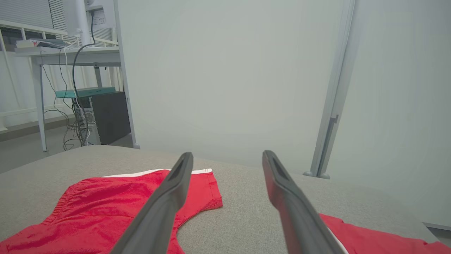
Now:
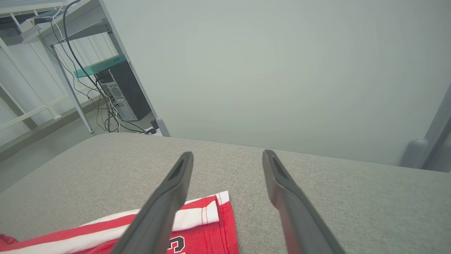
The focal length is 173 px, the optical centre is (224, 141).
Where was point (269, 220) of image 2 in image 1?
[226, 181]
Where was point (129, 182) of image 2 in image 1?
[137, 170]
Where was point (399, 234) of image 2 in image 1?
hidden
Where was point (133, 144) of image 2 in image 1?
[128, 153]
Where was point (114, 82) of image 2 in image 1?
[90, 109]
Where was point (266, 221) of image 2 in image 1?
[225, 182]
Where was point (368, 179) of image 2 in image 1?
hidden
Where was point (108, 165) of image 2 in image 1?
[111, 162]
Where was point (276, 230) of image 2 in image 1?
[229, 184]
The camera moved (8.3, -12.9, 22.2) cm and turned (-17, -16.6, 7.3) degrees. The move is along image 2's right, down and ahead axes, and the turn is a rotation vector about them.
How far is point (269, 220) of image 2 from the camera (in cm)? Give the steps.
Match in image 1: (226, 181)
Lens distortion: small
Corrected for the turn = (226, 181) rotated by (17, 16.6, -7.3) degrees = (279, 126)
Shift in y = 126 − 220 = -94 px
Pixels from centre = 126 − 141 = -15 px
Depth = (focal length × move down − pixels from centre × move ahead) ÷ shift = (173 × (-12.9) − (-15) × 22.2) ÷ (-94) = (-2231.7 − (-333)) ÷ (-94) = -1898.7 ÷ (-94) = 20.2 cm
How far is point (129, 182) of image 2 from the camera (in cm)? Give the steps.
Match in image 1: (137, 170)
Lens distortion: small
Corrected for the turn = (137, 170) rotated by (17, 16.6, -7.3) degrees = (195, 125)
Shift in x = 195 − 129 = 66 px
Pixels from centre = 195 − 224 = -29 px
Depth = (focal length × move right − pixels from centre × move ahead) ÷ shift = (173 × 8.3 − (-29) × 22.2) ÷ 66 = (1435.9 − (-643.8)) ÷ 66 = 2079.7 ÷ 66 = 31.5 cm
